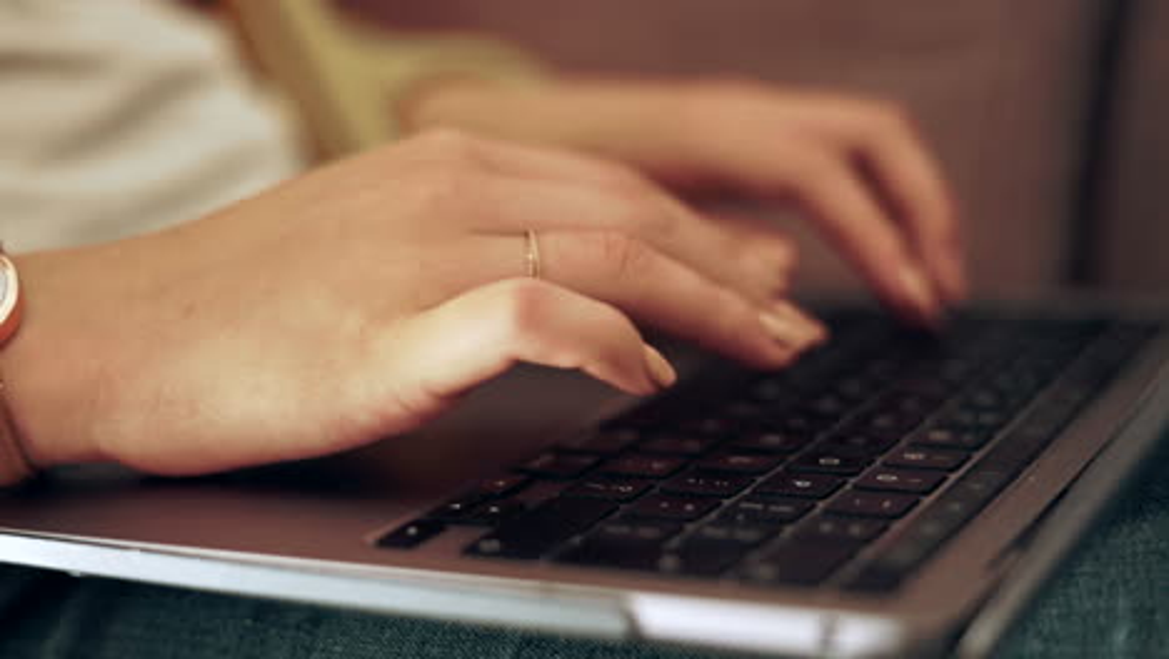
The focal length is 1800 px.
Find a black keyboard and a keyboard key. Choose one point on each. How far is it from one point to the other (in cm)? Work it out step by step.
Black keyboard: pixel (805, 455), depth ≈ 44.4 cm
Keyboard key: pixel (540, 527), depth ≈ 39.8 cm
Gap across the image ≈ 6.5 cm
Depth gap = 44.4 - 39.8 = 4.6 cm
Distance = sqrt(gap across the image^2 + depth gap^2) = sqrt(6.5^2 + 4.6^2) = 8.0 cm
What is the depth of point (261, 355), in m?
0.436
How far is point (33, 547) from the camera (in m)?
0.423
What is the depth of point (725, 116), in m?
0.651
